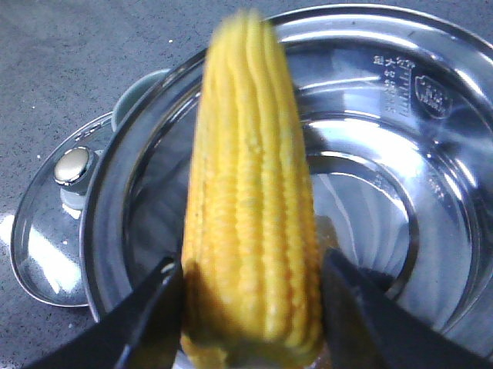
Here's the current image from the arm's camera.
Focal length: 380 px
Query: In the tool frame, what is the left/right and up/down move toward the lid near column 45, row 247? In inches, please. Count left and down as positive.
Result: [+7.8, +5.0]
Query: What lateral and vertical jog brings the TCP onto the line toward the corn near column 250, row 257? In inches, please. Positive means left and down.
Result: [+0.0, -0.6]
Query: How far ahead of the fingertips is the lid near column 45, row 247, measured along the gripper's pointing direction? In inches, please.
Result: 9.1
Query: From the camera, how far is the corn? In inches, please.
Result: 4.0
